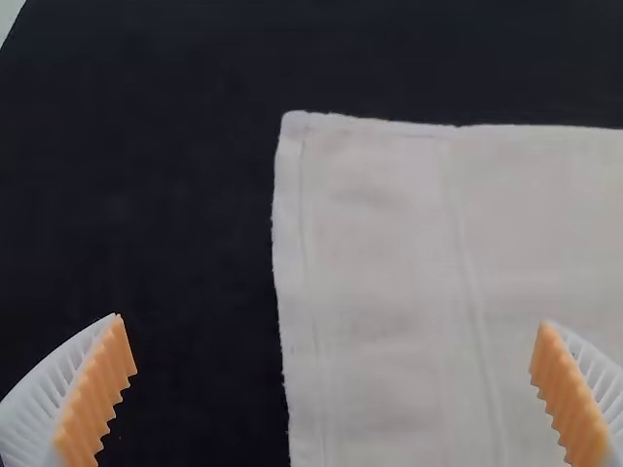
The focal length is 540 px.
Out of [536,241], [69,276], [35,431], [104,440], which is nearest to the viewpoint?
[35,431]

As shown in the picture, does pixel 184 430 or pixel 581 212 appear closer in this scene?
pixel 184 430

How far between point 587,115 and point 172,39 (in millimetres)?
271

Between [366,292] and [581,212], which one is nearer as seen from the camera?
[366,292]

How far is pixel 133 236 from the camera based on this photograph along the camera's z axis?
0.232 m

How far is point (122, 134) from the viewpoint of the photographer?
0.854ft

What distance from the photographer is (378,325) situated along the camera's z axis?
223 mm

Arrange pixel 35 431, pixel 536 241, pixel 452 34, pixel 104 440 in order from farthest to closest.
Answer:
pixel 452 34, pixel 536 241, pixel 104 440, pixel 35 431

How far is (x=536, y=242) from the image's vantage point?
0.829 feet

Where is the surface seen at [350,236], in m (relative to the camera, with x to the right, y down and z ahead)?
(0.007, -0.003, 0.243)

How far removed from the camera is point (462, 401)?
8.26 inches

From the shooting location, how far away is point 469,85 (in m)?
0.304

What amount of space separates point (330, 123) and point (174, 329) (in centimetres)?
13.3

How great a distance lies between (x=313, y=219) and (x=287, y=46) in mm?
124

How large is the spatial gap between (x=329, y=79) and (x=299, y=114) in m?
0.034

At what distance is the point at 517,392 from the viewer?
21.3 centimetres

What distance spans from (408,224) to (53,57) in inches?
9.91

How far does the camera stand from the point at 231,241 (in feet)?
0.776

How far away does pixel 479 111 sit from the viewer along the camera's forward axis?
0.294m

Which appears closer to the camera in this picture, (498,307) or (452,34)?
(498,307)

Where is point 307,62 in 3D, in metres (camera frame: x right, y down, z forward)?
(-0.017, -0.105, 0.298)

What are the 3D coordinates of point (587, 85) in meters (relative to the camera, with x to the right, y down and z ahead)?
(0.177, -0.111, 0.324)

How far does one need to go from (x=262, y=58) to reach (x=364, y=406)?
0.203m
